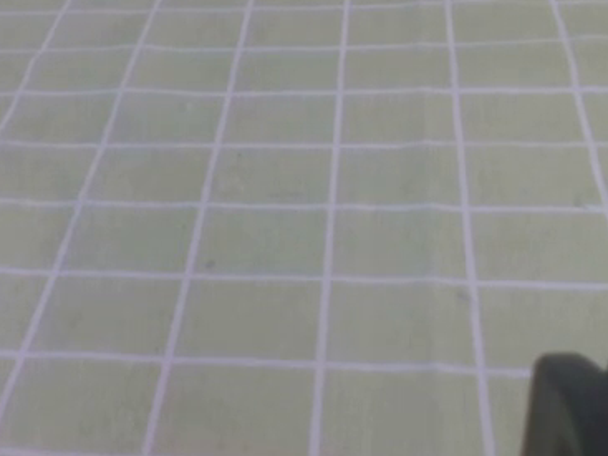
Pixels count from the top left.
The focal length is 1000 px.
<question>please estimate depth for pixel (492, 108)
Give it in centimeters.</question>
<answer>about 43.7 cm</answer>
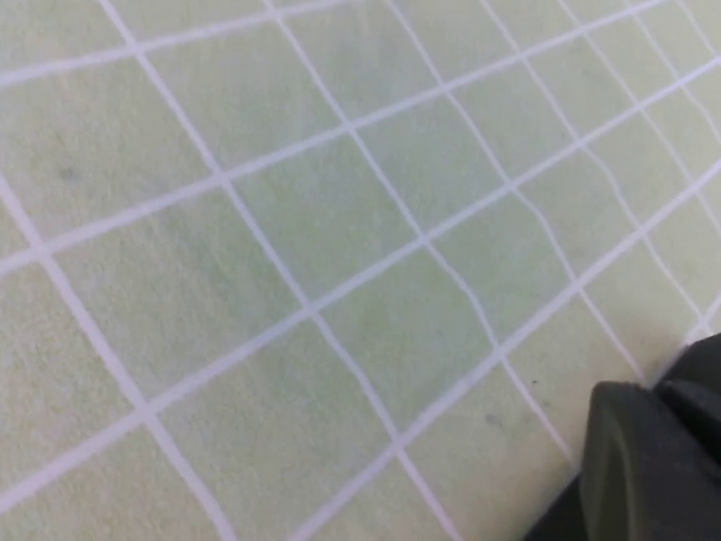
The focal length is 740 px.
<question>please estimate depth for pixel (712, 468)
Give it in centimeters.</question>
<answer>about 8.3 cm</answer>
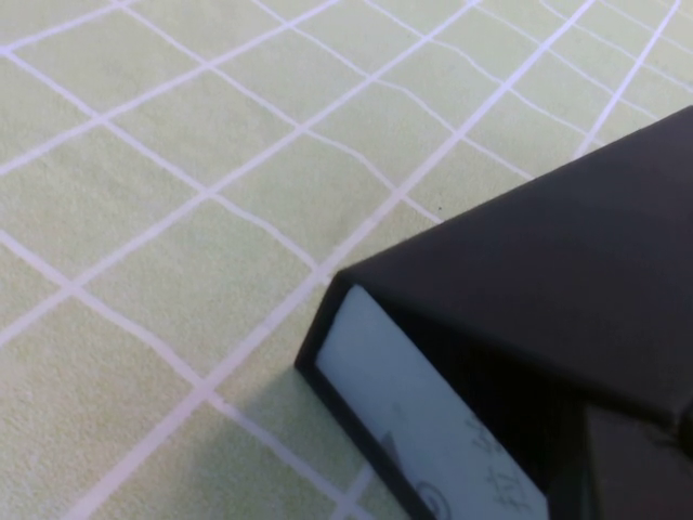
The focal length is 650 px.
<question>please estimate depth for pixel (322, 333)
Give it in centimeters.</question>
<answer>about 14.7 cm</answer>
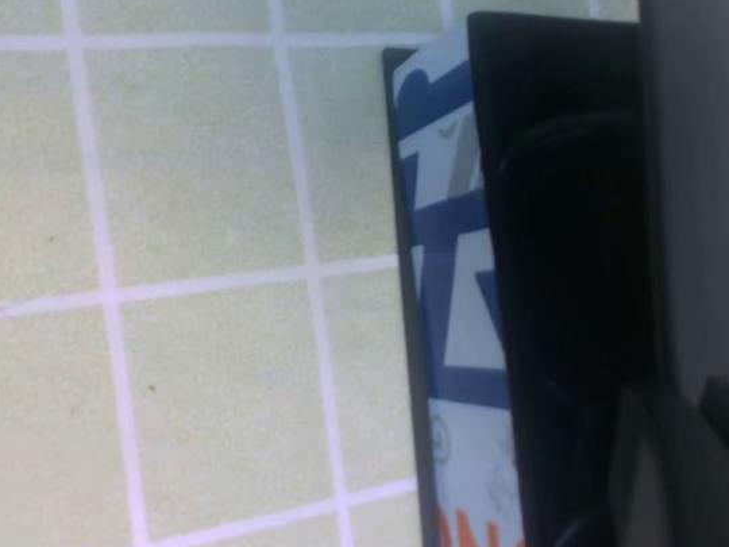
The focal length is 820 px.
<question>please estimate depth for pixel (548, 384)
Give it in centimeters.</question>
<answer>about 14.9 cm</answer>
